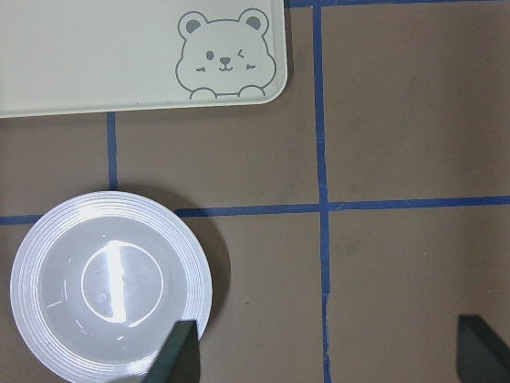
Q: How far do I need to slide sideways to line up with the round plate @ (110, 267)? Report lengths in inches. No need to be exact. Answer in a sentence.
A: The left/right displacement of the round plate relative to the tool tip is 9 inches to the left.
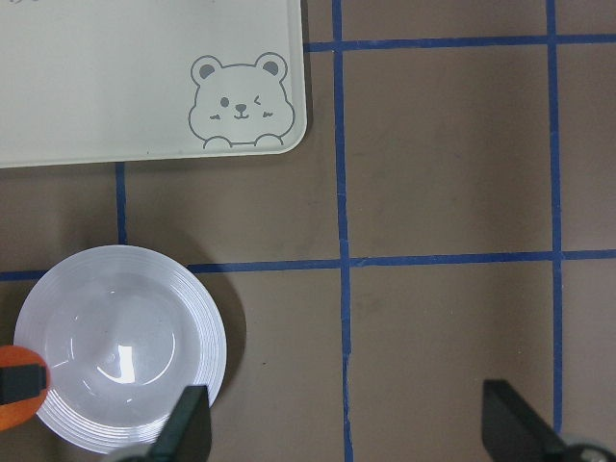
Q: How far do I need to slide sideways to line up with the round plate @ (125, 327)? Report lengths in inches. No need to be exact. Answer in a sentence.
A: The left/right displacement of the round plate relative to the tool tip is 8 inches to the left.
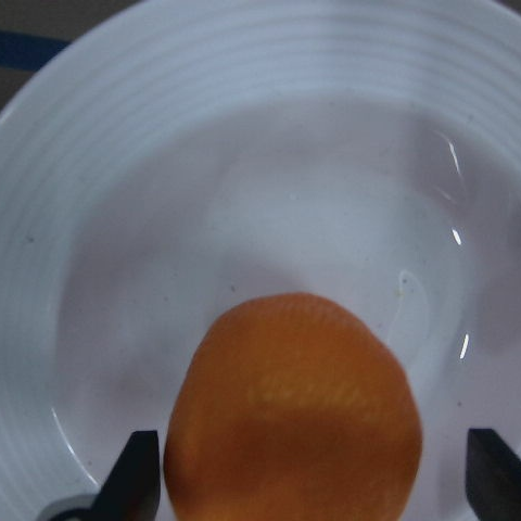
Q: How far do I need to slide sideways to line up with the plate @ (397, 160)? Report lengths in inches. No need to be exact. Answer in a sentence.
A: The left/right displacement of the plate relative to the tool tip is 1 inch to the right.
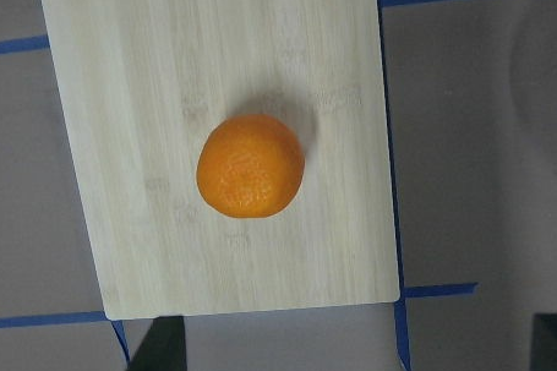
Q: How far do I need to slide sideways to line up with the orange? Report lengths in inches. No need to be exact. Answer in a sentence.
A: The left/right displacement of the orange relative to the tool tip is 2 inches to the left.
